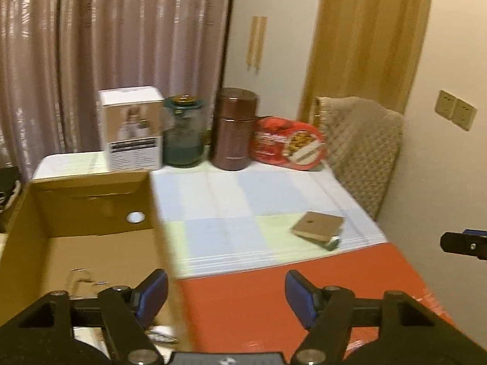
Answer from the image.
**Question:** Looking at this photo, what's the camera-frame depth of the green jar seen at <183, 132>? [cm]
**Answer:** about 66.2 centimetres

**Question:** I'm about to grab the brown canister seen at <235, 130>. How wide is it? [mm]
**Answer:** about 100 millimetres

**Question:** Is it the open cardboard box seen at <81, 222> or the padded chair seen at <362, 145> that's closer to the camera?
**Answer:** the open cardboard box

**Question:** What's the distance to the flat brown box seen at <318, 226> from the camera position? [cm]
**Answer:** about 55.7 centimetres

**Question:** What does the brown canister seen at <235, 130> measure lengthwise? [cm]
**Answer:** about 21.1 centimetres

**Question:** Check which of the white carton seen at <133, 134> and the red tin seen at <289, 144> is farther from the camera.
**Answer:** the red tin

